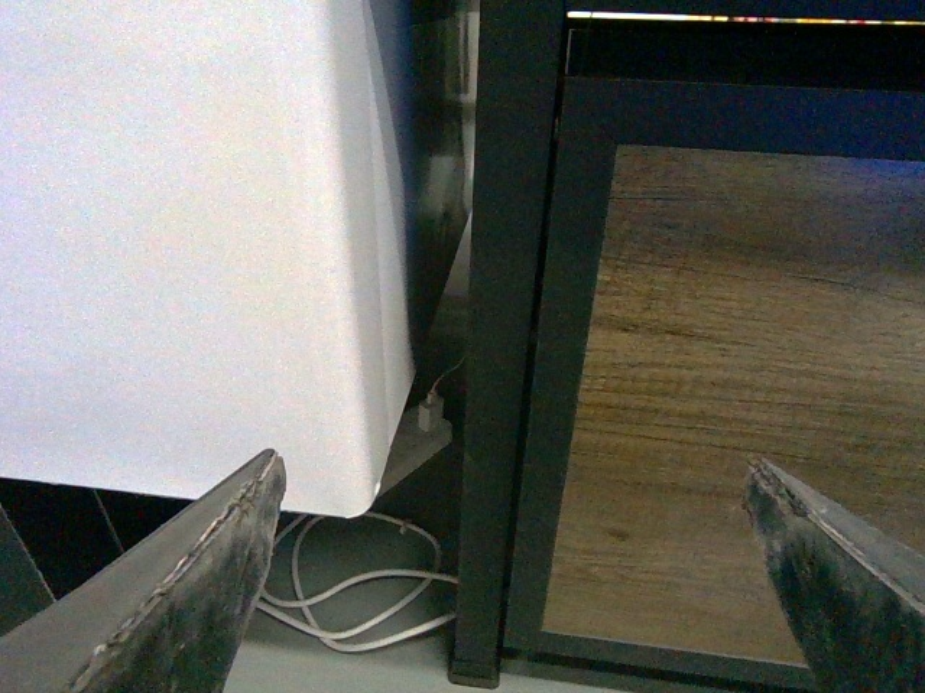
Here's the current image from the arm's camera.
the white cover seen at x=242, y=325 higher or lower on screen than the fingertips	Higher
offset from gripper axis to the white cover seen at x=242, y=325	Left by 0.116 metres, then down by 0.059 metres
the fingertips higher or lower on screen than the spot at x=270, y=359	Lower
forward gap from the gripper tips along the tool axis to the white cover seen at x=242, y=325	0.173 metres
